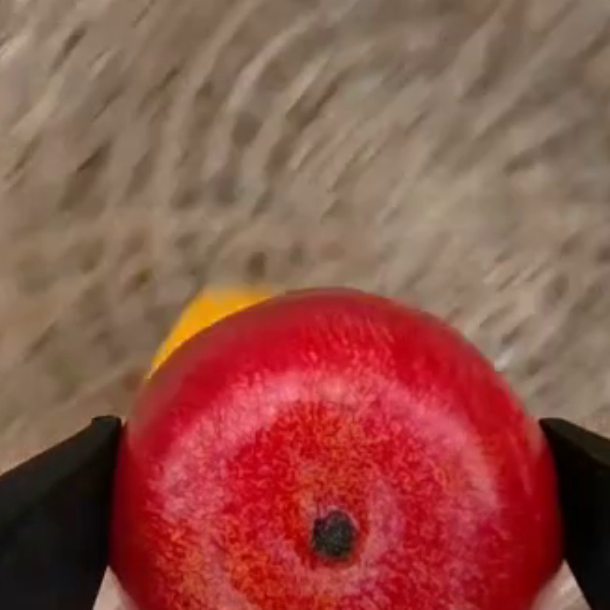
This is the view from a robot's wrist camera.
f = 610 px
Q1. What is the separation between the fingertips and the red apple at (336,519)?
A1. 0.03 metres

